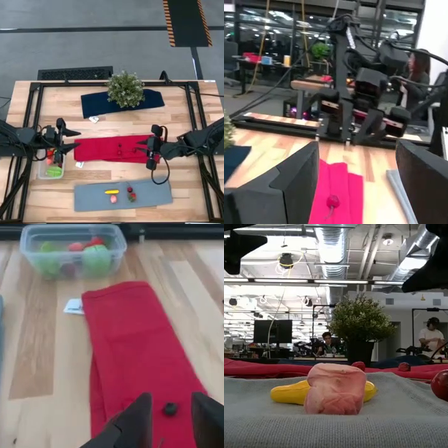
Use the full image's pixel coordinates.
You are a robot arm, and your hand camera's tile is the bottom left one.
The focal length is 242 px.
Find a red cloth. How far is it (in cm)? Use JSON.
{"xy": [132, 342], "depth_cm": 32.3}
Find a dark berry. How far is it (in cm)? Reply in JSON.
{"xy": [170, 409], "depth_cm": 25.8}
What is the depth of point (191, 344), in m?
0.345
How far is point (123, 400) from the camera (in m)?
0.262
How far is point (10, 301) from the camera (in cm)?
37.2
